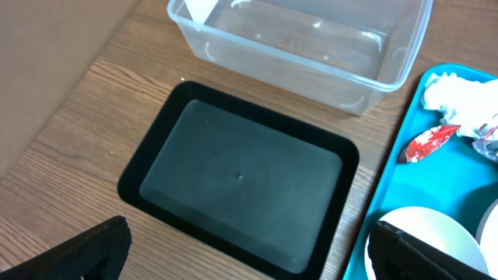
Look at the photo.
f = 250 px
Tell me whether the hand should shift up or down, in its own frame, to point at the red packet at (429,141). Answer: Down.
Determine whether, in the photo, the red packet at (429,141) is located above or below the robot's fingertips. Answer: Above.
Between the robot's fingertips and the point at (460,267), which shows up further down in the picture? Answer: The point at (460,267).
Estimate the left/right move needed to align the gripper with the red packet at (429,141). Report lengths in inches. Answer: Right by 9.4 inches.
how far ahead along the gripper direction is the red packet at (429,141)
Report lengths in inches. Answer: 8.9 inches.
